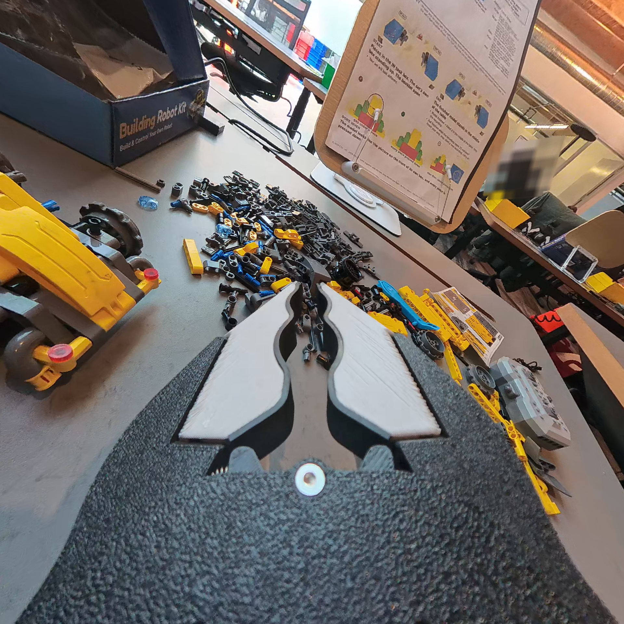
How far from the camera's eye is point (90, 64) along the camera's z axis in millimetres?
220

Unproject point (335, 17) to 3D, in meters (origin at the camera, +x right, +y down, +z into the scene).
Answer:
(0.420, -5.178, 4.607)

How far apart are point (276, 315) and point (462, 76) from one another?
0.566 metres

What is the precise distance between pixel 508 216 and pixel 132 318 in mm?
2128

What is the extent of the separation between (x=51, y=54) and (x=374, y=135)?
380 millimetres

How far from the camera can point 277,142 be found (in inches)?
21.43

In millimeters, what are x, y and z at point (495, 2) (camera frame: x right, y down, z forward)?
(307, -517, 438)

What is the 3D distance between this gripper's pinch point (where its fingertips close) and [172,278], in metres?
0.121

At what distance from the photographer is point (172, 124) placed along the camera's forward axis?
0.316m

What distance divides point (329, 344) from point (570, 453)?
428 mm

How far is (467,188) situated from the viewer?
1.650ft

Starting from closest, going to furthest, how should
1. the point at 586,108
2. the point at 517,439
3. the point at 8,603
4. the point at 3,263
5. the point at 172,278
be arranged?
the point at 8,603 → the point at 3,263 → the point at 172,278 → the point at 517,439 → the point at 586,108

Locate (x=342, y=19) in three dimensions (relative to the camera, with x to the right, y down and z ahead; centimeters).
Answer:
(54.0, -514.8, 460.5)

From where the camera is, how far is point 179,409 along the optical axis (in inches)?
2.73

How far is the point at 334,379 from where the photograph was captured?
79mm

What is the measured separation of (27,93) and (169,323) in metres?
0.227

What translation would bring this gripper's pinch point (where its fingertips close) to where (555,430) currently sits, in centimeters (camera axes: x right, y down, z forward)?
(26.3, 14.1, 12.9)

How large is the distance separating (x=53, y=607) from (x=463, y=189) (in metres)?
0.630

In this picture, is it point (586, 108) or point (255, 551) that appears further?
point (586, 108)

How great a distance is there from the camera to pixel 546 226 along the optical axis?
186.5 centimetres

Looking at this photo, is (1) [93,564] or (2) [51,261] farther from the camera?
(2) [51,261]

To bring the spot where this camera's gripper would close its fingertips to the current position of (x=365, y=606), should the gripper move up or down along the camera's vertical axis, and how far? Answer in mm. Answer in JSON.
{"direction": "down", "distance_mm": 56}

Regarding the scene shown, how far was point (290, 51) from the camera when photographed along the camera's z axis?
5.813ft

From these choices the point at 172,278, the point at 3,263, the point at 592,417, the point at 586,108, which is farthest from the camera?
the point at 586,108

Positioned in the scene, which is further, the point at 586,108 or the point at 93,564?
the point at 586,108

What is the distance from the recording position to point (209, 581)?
40 mm

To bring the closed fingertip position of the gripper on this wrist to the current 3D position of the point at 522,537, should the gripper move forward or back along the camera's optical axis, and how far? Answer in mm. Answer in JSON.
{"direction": "back", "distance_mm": 105}
